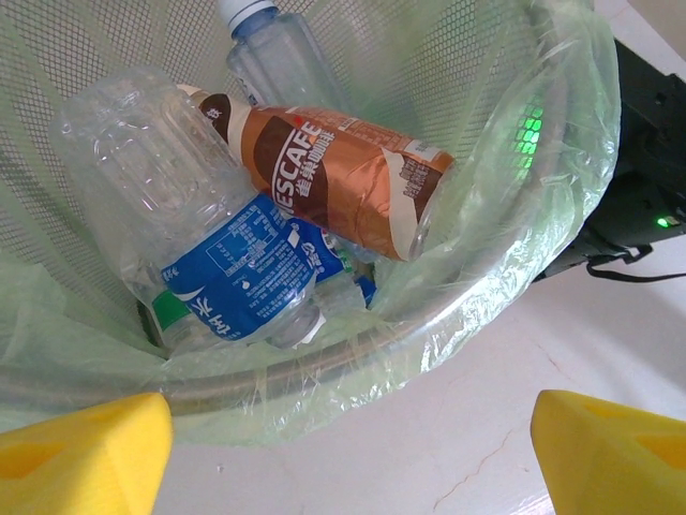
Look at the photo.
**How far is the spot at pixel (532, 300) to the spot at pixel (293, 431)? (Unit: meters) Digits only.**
0.380

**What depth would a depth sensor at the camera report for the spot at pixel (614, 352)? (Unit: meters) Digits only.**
0.407

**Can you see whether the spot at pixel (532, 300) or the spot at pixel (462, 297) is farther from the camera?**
spot at pixel (532, 300)

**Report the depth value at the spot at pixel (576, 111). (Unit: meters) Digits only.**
0.137

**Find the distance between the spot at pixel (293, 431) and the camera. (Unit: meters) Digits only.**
0.097

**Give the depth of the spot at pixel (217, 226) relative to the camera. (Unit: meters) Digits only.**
0.180

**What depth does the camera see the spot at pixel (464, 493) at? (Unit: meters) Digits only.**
0.346

